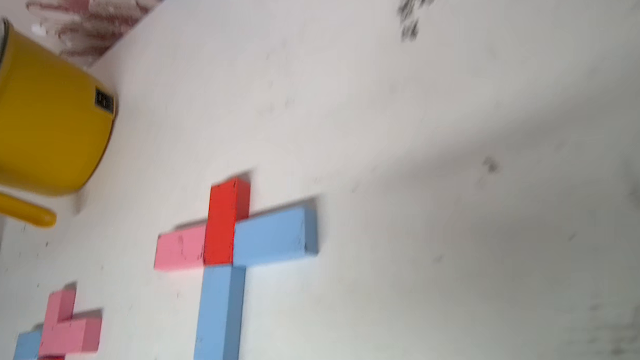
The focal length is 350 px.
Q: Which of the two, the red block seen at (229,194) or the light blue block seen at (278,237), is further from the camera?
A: The red block.
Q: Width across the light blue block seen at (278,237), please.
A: 30 mm.
